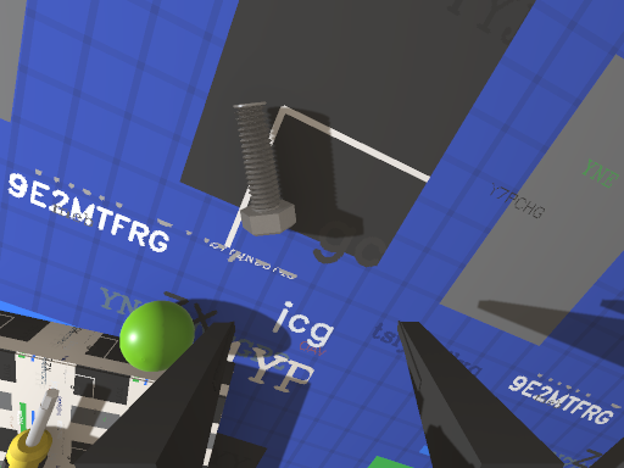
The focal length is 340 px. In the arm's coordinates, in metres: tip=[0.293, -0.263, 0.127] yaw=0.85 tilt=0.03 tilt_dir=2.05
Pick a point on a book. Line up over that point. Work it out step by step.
Book: at (79, 383)
Going straight down, the gripper lands at: (314, 247)
Offset right in the image ≈ -0.139 m
Offset up in the image ≈ -0.073 m
Image right, in the arm's axes = (cos(yaw), sin(yaw)) = (cos(0.85), sin(0.85)) = (0.660, 0.751)
Image up, in the arm's axes = (-sin(yaw), cos(yaw)) = (-0.751, 0.660)
Move = offset right × image right + offset up × image up = -0.139 × (0.660, 0.751) + (-0.073) × (-0.751, 0.660) = (-0.037, -0.153) m
Target = tip + move = (0.293, -0.263) + (-0.037, -0.153) = (0.256, -0.416) m
Distance to move = √((-0.037)² + (-0.153)²) = 0.157 m
Lined up to begin with (within 0.02 m)? 0.157 ≥ 0.02, so no
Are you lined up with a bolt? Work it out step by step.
Bolt: at (261, 176)
Going straight down, the gripper lands at: (314, 247)
Offset right in the image ≈ -0.025 m
Offset up in the image ≈ 0.047 m
Image right, in the arm's axes = (cos(yaw), sin(yaw)) = (cos(0.85), sin(0.85)) = (0.660, 0.751)
Image up, in the arm's axes = (-sin(yaw), cos(yaw)) = (-0.751, 0.660)
Move = offset right × image right + offset up × image up = -0.025 × (0.660, 0.751) + 0.047 × (-0.751, 0.660) = (-0.052, 0.012) m
Target = tip + move = (0.293, -0.263) + (-0.052, 0.012) = (0.241, -0.251) m
Distance to move = √((-0.052)² + 0.012²) = 0.053 m
Lined up (within 0.02 m)? 0.053 ≥ 0.02, so no
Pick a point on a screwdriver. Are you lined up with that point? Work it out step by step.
Screwdriver: at (34, 441)
Going straight down, the gripper lands at: (314, 247)
Offset right in the image ≈ -0.164 m
Offset up in the image ≈ -0.103 m
Image right, in the arm's axes = (cos(yaw), sin(yaw)) = (cos(0.85), sin(0.85)) = (0.660, 0.751)
Image up, in the arm's axes = (-sin(yaw), cos(yaw)) = (-0.751, 0.660)
Move = offset right × image right + offset up × image up = -0.164 × (0.660, 0.751) + (-0.103) × (-0.751, 0.660) = (-0.031, -0.191) m
Target = tip + move = (0.293, -0.263) + (-0.031, -0.191) = (0.262, -0.454) m
Distance to move = √((-0.031)² + (-0.191)²) = 0.193 m
Lined up (within 0.02 m)? 0.193 ≥ 0.02, so no
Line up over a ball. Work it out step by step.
Ball: at (156, 335)
Going straight down, the gripper lands at: (314, 247)
Offset right in the image ≈ -0.084 m
Offset up in the image ≈ -0.034 m
Image right, in the arm's axes = (cos(yaw), sin(yaw)) = (cos(0.85), sin(0.85)) = (0.660, 0.751)
Image up, in the arm's axes = (-sin(yaw), cos(yaw)) = (-0.751, 0.660)
Move = offset right × image right + offset up × image up = -0.084 × (0.660, 0.751) + (-0.034) × (-0.751, 0.660) = (-0.030, -0.086) m
Target = tip + move = (0.293, -0.263) + (-0.030, -0.086) = (0.263, -0.349) m
Distance to move = √((-0.030)² + (-0.086)²) = 0.091 m
Lined up to begin with (within 0.02 m)? 0.091 ≥ 0.02, so no
